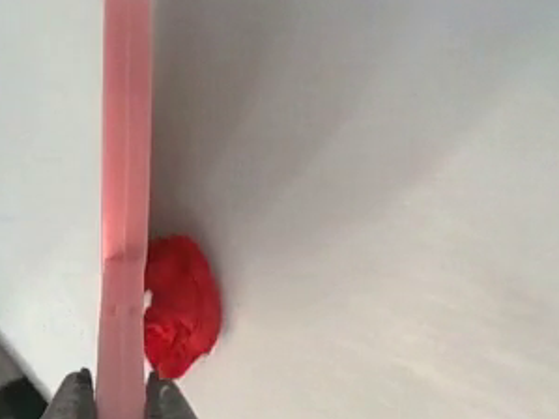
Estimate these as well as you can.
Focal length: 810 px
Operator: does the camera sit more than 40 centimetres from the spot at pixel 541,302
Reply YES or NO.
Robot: NO
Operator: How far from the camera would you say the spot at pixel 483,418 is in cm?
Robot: 23.4
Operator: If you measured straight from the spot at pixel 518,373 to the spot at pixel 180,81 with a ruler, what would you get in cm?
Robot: 13.1
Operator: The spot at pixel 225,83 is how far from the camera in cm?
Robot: 25.1
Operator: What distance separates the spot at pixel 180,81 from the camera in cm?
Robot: 25.9
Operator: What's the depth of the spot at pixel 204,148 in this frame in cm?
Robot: 25.9
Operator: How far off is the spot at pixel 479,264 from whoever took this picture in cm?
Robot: 22.7
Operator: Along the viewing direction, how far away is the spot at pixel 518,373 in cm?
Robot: 22.7
